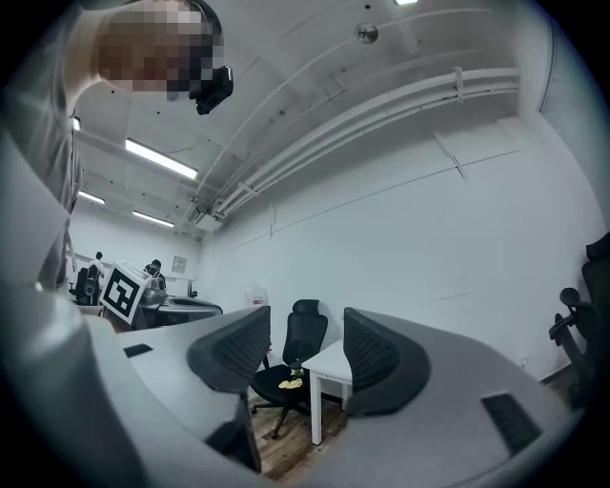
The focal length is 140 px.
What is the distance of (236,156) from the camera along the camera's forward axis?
90.85 inches

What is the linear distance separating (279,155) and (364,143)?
3.539ft

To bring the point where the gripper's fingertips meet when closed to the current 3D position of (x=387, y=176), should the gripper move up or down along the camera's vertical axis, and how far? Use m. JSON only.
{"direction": "up", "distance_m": 0.700}

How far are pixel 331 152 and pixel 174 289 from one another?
5606 mm

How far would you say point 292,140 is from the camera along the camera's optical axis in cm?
211.1

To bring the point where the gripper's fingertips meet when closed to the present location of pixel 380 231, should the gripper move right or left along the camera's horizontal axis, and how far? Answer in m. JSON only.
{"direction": "right", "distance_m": 0.679}

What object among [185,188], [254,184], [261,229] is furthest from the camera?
[185,188]

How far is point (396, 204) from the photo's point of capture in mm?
1175

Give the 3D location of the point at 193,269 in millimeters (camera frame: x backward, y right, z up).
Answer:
(-4221, -3940, -1015)

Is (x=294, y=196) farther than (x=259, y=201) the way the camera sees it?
No

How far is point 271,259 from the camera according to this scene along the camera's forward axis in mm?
2011

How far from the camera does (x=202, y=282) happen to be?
3.708 meters

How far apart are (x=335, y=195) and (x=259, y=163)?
1.761m

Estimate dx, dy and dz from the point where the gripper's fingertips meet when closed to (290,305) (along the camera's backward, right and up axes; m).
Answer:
(-1.506, -0.181, -0.720)

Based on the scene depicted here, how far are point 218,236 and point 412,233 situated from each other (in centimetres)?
413.9

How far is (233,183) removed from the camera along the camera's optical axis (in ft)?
7.822

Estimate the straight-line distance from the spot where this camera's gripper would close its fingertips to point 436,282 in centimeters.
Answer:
126.1

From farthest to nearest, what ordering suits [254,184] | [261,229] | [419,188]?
[261,229], [254,184], [419,188]

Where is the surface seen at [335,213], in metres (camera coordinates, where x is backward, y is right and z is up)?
(-1.548, 0.327, 0.288)

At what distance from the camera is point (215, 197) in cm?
271.0

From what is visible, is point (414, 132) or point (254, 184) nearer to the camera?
point (414, 132)

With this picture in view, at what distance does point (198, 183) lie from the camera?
8.624ft

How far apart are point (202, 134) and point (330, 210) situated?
2.365 m

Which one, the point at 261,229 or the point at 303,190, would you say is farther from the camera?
the point at 261,229

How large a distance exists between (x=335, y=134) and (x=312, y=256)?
4.341 feet

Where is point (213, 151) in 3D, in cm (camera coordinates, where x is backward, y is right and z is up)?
(-204.0, -163.9, 157.1)

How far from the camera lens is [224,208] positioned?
2.536 meters
